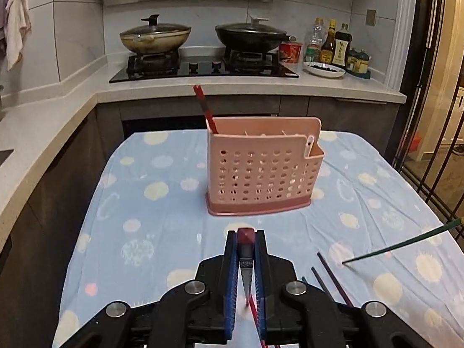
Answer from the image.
[request] How far does the pink perforated basket located at column 264, row 167 sit from the blue dotted tablecloth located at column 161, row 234? Report lengths in inches. Round it.
[reply] 7 inches.
[request] What does the pink perforated basket measure across? Report lengths in inches. Round it.
[reply] 7 inches.
